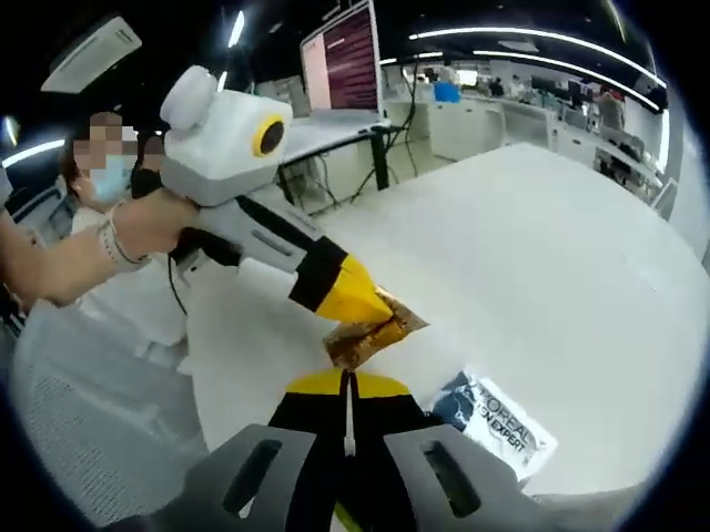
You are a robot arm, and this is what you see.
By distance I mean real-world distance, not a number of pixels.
What is the direct line distance between pixel column 362, row 302 and pixel column 434, row 321? 10.6 cm
what depth is the printed sachet near column 496, row 412 at 12.7 cm
Camera-to-desk near column 333, row 133 range? 34.2 cm
How far away does pixel column 494, row 264 sit from the point where this was shot? 24.6 cm
